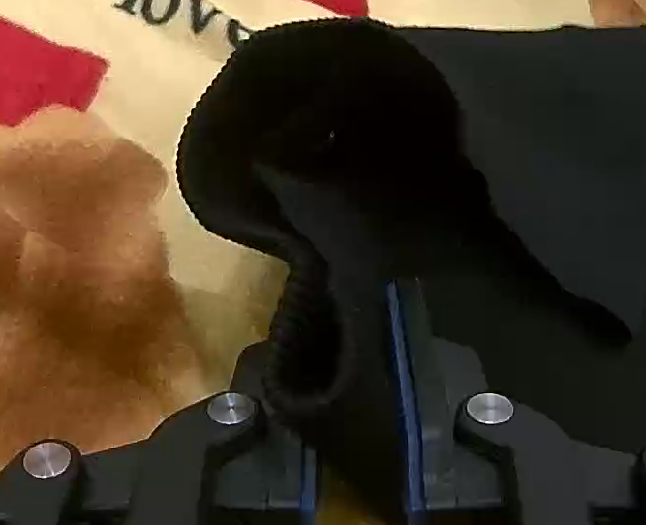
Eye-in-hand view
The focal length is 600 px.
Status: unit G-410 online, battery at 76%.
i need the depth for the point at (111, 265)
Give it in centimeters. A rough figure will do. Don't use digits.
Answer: Thirteen centimetres.
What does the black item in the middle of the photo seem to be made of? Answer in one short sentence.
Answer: It seems to be made of soft fabric.
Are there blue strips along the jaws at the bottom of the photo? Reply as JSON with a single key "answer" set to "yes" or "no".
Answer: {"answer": "yes"}
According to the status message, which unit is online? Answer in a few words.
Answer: G-410
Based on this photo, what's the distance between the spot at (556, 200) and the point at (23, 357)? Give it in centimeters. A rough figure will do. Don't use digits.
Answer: Fifteen centimetres.
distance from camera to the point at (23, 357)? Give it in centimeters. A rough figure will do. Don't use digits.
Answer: Eleven centimetres.
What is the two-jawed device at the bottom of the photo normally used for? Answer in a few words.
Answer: grasping and holding objects
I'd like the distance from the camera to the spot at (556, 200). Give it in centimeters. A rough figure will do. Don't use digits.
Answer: Seventeen centimetres.
